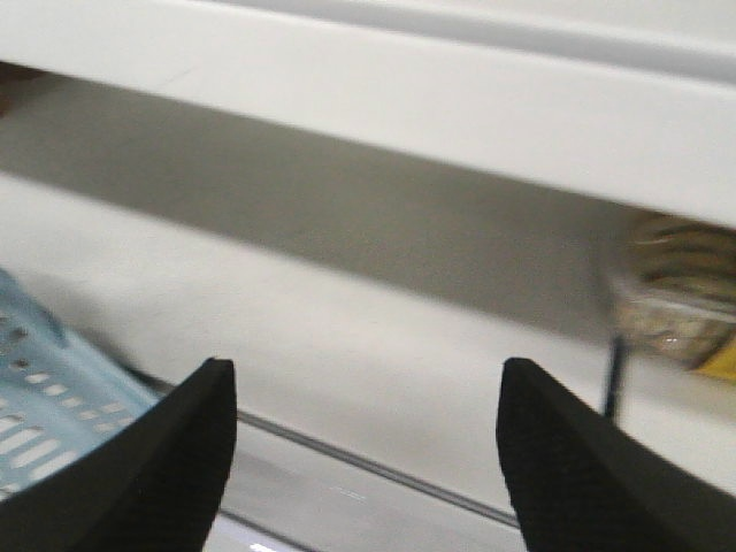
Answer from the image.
- side shift to align with the yellow label (cm; use signs: + is right): +22.5
- remaining TCP advance to the yellow label (cm): 20.6
